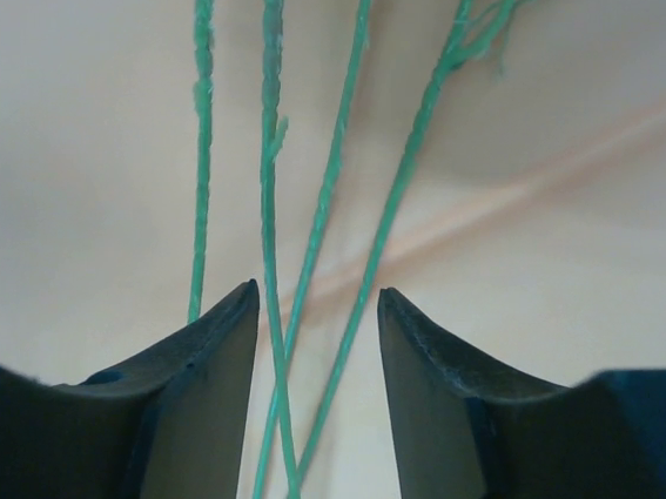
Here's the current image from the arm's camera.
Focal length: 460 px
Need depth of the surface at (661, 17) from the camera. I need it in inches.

around 6.1 in

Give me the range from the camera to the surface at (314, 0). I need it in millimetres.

around 181 mm

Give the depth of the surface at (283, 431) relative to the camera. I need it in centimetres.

around 24.1 cm

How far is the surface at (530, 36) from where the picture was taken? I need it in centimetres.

around 16.6 cm

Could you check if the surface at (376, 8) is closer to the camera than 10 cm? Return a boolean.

false

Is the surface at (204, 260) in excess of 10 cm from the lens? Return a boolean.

true

